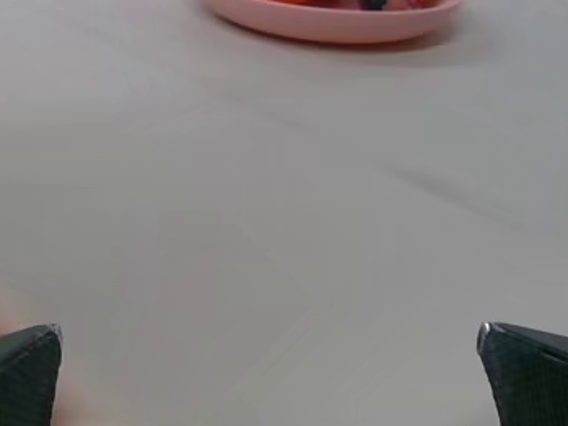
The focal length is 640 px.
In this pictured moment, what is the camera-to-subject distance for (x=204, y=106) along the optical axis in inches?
14.07

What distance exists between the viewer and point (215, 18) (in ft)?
1.580

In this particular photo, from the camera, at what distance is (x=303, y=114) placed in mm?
364

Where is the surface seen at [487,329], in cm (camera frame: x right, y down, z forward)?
(3.1, 1.8, 10.1)

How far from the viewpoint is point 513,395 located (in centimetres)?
9.3

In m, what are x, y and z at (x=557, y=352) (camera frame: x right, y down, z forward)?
(0.034, 0.018, 0.084)

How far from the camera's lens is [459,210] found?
30.0cm

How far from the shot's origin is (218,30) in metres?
0.462

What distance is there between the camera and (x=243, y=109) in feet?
1.178

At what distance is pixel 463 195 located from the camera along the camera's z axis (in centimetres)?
31.0

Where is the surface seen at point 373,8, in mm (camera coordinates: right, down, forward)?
(61, -141, 474)

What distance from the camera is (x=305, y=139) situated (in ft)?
1.112

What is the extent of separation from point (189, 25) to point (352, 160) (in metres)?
0.203
